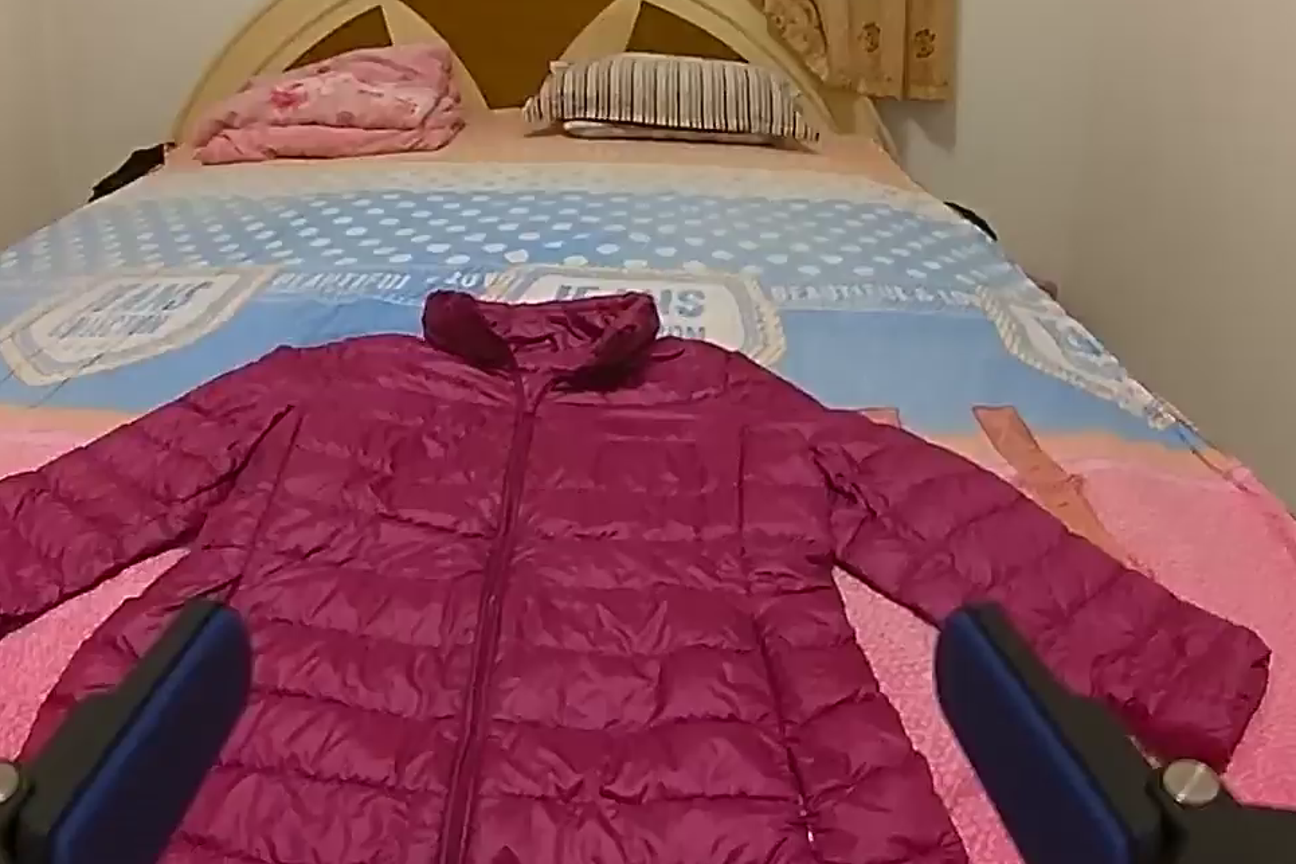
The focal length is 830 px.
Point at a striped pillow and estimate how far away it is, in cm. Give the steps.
Location: (621, 96)
Endpoints: (537, 90), (801, 103)
Size in the image = √((801 - 537)² + (103 - 90)²) = 264 px
Actual size ≈ 57.1 cm
Distance from the camera = focal length · actual size / size in the image = 830 · 57.1 / 264 = 179.5 cm
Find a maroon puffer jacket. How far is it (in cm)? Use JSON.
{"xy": [568, 750], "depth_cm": 35.1}
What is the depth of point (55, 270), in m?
1.009
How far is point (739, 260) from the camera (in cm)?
103.0
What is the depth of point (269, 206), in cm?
127.2
